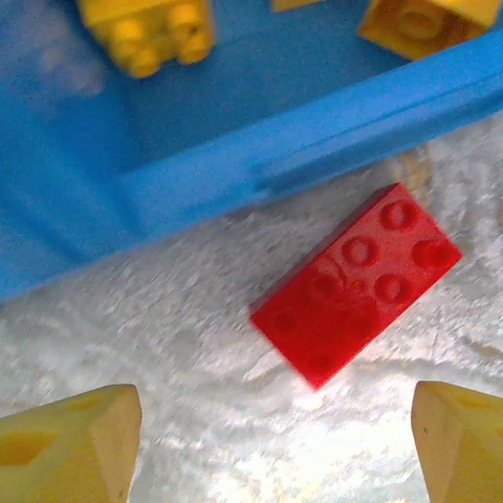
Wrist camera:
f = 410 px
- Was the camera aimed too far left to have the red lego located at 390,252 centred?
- yes
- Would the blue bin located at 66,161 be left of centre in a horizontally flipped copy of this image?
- no
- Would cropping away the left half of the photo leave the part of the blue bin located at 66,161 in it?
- no
